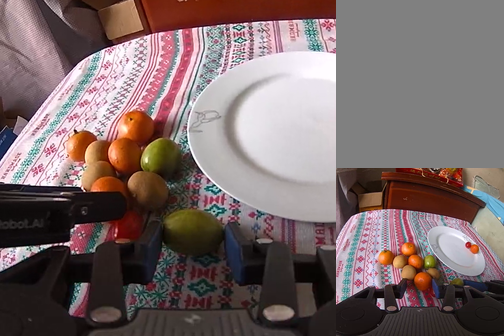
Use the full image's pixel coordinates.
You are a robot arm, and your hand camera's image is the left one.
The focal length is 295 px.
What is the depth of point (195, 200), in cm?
20.5
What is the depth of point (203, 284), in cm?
15.9
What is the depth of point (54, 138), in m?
0.310
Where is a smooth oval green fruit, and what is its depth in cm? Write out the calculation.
Location: (193, 231)
Opposite edges: (193, 208), (193, 256)
Size in pixels = 256 - 208 = 48 px
True size ≈ 2.5 cm
Depth = focal length · true size / size in pixels = 295 · 2.5 / 48 = 15.4 cm
